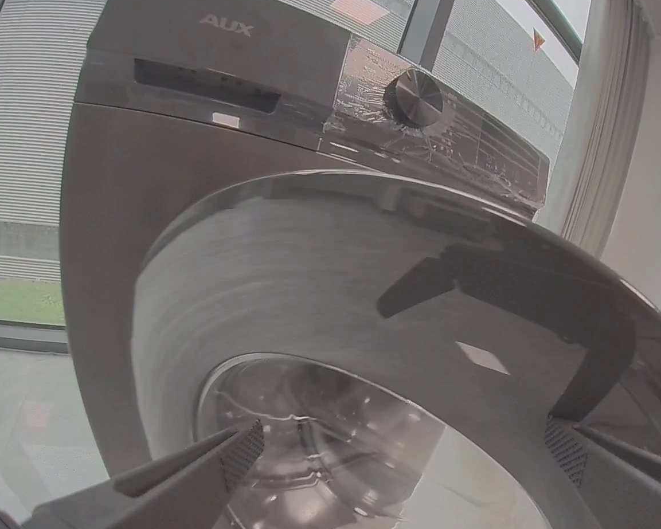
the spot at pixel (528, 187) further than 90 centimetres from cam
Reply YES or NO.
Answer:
NO
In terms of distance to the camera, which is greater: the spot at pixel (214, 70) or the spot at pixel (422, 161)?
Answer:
the spot at pixel (422, 161)
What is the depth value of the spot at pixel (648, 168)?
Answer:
138.5 centimetres
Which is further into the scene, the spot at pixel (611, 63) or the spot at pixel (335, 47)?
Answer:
the spot at pixel (611, 63)
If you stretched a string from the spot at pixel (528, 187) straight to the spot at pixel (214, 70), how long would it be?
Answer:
41.2 centimetres
